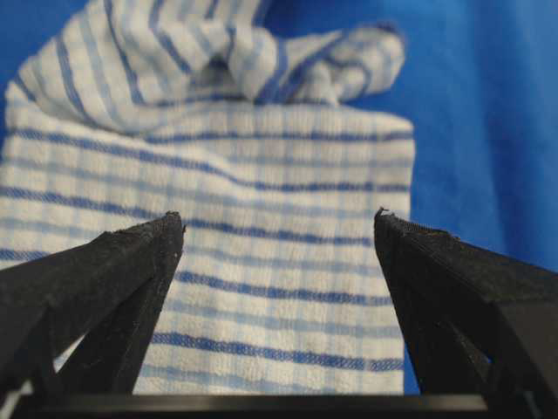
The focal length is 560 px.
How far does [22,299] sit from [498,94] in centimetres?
26.5

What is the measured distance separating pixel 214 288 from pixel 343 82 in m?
0.125

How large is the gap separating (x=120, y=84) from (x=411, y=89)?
0.497 ft

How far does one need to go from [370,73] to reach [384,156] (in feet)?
0.160

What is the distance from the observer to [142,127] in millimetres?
280

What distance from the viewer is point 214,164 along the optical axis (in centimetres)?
27.0

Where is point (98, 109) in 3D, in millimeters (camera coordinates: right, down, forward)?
(-85, -48, 277)

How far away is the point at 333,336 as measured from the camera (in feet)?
0.784

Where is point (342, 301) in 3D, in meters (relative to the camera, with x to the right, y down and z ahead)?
(0.032, 0.042, 0.245)

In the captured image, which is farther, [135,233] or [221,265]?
[221,265]

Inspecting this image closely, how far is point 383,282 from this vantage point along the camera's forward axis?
0.247 metres

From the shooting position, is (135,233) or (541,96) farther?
(541,96)

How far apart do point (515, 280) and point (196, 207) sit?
17.8cm

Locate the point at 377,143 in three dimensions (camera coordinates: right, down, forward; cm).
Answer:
(5.2, -3.0, 26.8)

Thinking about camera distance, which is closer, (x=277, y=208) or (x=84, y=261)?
(x=84, y=261)

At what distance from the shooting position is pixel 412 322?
5.28 inches

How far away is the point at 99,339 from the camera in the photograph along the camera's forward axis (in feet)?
0.432

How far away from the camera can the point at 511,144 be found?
0.276 meters

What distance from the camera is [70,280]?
0.104m

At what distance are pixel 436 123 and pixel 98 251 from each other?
0.208m

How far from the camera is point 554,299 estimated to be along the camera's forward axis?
9.2 cm
